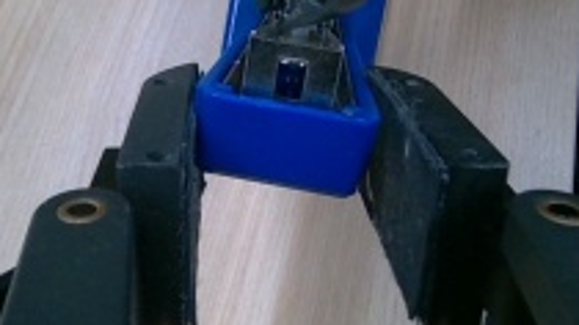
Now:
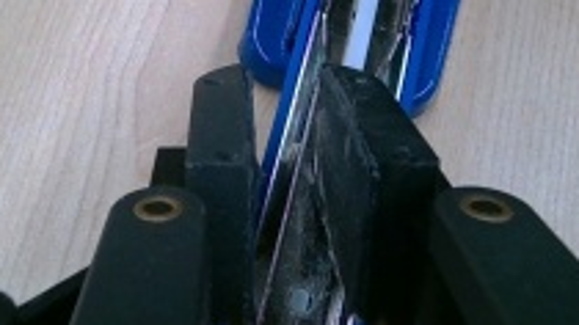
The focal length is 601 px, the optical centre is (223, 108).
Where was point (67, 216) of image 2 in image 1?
hidden
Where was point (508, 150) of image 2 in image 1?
hidden
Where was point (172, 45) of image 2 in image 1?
hidden
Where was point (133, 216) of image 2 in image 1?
on the gripper
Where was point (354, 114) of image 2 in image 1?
on the gripper
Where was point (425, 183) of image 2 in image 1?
on the gripper
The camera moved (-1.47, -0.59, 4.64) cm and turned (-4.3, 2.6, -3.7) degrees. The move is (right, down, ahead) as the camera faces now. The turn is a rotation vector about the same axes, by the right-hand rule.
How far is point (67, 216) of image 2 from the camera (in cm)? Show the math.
In image 1: hidden, so can't triangulate
Estimated depth ~ 14.0 cm
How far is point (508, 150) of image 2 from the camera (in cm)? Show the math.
In image 1: hidden, so can't triangulate
Estimated depth ~ 14.7 cm
